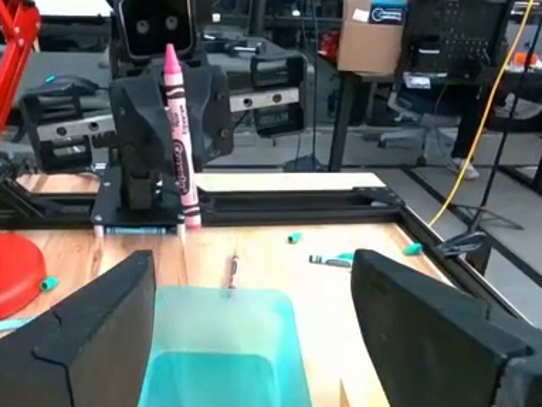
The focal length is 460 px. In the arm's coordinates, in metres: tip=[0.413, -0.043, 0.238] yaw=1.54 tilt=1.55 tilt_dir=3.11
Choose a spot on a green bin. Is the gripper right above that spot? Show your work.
Green bin: at (223, 352)
Where the gripper would land: below the picture
Gap right in the picture ≈ 0.005 m
Gap up in the picture ≈ 0.238 m
Picture right, in the arm's axes = (cos(yaw), sin(yaw)) = (cos(1.54), sin(1.54)) = (0.031, 1.000)
Picture up, in the arm's axes = (-sin(yaw), cos(yaw)) = (-1.000, 0.031)
Move = gap right · picture right + gap up · picture up = 0.005 · (0.031, 1.000) + 0.238 · (-1.000, 0.031) = (-0.238, 0.012) m
Goal = tip + move = (0.413, -0.043) + (-0.238, 0.012) = (0.175, -0.031) m
Distance to move = √((-0.238)² + 0.012²) = 0.238 m
Lined up (within 0.02 m)? 0.238 ≥ 0.02, so no
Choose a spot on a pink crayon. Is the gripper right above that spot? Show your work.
Pink crayon: at (175, 134)
Where the gripper would land: below the picture
Gap right in the picture ≈ -0.033 m
Gap up in the picture ≈ 0.131 m
Picture right, in the arm's axes = (cos(yaw), sin(yaw)) = (cos(1.54), sin(1.54)) = (0.031, 1.000)
Picture up, in the arm's axes = (-sin(yaw), cos(yaw)) = (-1.000, 0.031)
Move = gap right · picture right + gap up · picture up = -0.033 · (0.031, 1.000) + 0.131 · (-1.000, 0.031) = (-0.132, -0.029) m
Goal = tip + move = (0.413, -0.043) + (-0.132, -0.029) = (0.281, -0.072) m
Distance to move = √((-0.132)² + (-0.029)²) = 0.135 m
Lined up (within 0.02 m)? 0.135 ≥ 0.02, so no
